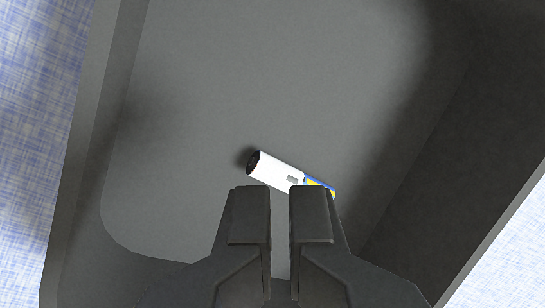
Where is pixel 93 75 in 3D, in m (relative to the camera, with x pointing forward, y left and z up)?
(0.097, 0.049, 0.022)

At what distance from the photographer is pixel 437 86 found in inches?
7.46

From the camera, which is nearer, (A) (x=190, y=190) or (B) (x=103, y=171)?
(B) (x=103, y=171)

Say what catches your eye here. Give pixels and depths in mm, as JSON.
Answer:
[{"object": "bin", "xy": [313, 101], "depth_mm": 180}, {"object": "battery", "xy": [279, 173], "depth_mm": 179}]

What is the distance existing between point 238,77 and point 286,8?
38mm

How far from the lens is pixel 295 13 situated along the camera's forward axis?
160 millimetres

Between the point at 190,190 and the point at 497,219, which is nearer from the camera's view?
the point at 497,219

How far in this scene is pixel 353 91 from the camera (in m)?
0.182

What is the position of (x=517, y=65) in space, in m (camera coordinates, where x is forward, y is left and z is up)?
(0.157, -0.109, 0.039)

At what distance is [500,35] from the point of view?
0.524ft

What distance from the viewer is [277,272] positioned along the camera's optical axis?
0.227m

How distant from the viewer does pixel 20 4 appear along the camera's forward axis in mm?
142

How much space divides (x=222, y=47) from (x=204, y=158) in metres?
0.057

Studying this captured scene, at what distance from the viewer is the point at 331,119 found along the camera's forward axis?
0.186m

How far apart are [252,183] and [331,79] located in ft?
0.230

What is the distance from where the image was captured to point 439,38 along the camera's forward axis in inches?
7.00

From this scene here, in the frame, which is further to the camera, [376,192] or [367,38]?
[376,192]
